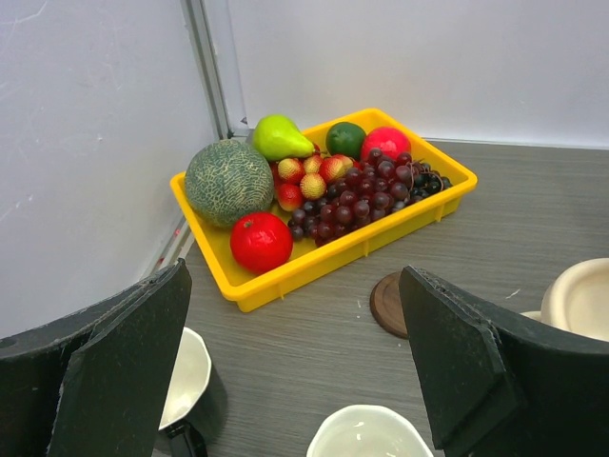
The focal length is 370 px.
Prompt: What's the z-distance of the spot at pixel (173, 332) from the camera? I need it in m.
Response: Roughly 0.128 m.

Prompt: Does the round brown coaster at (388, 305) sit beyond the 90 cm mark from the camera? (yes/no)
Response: No.

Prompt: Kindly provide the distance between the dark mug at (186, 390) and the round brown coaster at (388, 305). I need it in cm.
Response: Roughly 23.2 cm.

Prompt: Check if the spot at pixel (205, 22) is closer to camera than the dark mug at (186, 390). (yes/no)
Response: No.

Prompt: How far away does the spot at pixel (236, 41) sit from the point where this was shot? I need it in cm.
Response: Roughly 65.1 cm.

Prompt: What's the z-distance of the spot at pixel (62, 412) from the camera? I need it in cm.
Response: Roughly 6.8 cm.

